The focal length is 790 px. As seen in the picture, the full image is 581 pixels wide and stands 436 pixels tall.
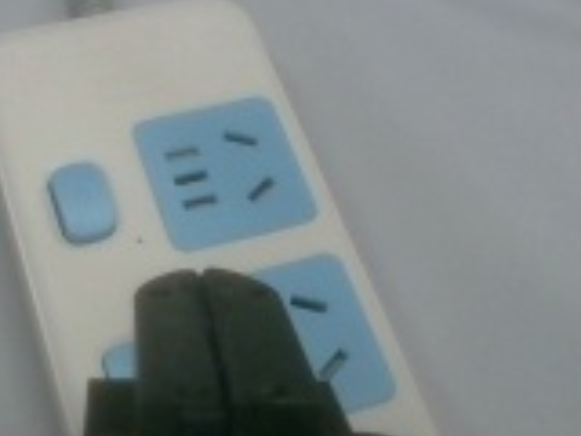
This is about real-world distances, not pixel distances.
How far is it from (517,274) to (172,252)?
0.101 metres

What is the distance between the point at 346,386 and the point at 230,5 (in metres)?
0.100

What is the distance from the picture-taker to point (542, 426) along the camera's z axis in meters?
0.204

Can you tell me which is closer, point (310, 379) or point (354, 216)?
point (310, 379)

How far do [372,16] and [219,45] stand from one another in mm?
73

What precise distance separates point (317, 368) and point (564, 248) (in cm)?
9.8

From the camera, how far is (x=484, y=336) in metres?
0.211

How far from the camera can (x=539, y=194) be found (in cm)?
23.7

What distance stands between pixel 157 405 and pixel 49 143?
0.346ft

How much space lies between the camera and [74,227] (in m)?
0.162

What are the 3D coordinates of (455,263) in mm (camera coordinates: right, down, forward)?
(42, 12, 220)

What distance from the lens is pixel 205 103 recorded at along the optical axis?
18.6 cm

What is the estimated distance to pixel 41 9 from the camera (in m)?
0.226

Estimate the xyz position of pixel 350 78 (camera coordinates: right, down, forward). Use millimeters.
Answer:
(16, -40, 240)

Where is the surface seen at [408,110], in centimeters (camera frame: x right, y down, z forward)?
(3.2, -3.0, 24.0)

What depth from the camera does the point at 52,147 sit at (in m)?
0.171

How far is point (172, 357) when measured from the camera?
0.296 ft

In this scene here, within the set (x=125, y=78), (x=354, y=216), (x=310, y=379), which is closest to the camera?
(x=310, y=379)

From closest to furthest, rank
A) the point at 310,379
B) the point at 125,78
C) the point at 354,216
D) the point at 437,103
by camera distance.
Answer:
the point at 310,379 → the point at 125,78 → the point at 354,216 → the point at 437,103

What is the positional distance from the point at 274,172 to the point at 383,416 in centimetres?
5.8

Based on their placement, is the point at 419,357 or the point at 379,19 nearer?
the point at 419,357

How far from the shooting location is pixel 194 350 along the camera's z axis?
3.65 inches

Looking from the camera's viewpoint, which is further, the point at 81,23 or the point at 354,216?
the point at 354,216
